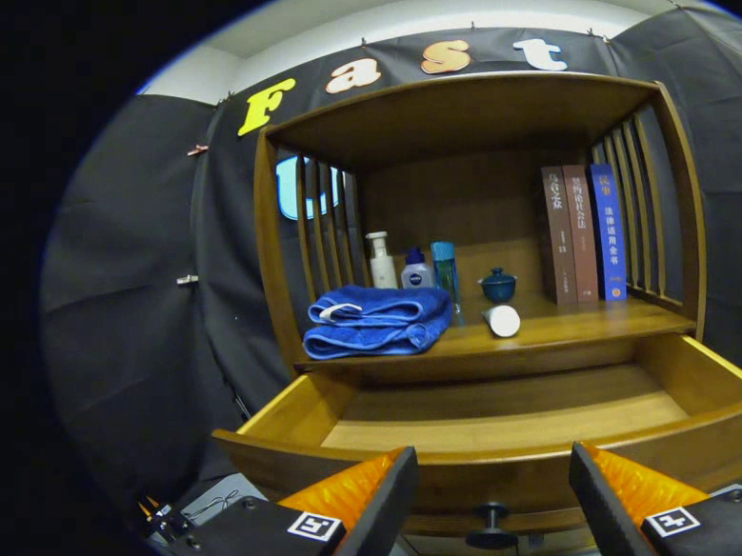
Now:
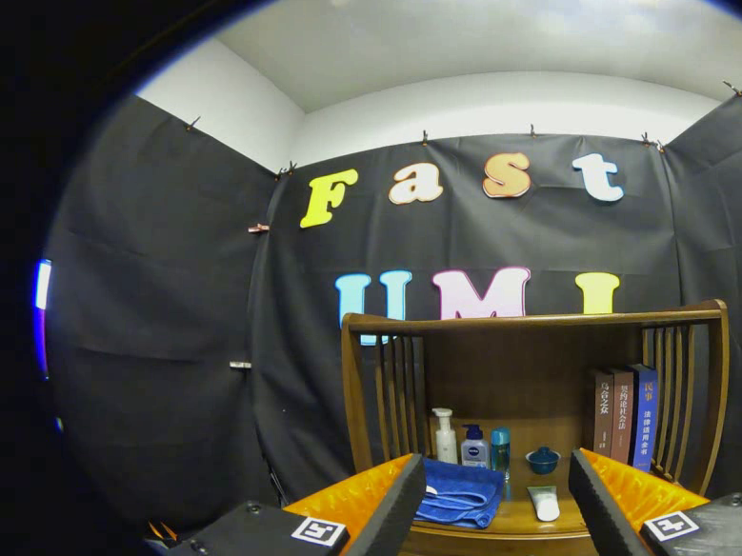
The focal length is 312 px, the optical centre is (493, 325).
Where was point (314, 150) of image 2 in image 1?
[252, 79]
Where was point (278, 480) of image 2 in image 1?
[242, 401]
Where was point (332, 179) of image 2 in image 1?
[270, 90]
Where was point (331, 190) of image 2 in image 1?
[269, 99]
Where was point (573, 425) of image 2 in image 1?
[529, 247]
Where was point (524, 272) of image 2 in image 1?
hidden
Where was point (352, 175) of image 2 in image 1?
[290, 83]
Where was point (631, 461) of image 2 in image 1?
[601, 273]
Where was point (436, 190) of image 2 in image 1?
[374, 76]
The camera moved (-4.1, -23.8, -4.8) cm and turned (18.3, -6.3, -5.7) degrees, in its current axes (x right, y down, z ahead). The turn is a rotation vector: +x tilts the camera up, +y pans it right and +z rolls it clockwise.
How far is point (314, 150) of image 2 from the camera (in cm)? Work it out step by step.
In image 1: (252, 79)
Lens distortion: too large to triangulate
Depth by eye ≈ 129.5 cm
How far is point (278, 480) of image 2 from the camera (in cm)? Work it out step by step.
In image 1: (242, 401)
Lens distortion: too large to triangulate
Depth by eye ≈ 100.6 cm
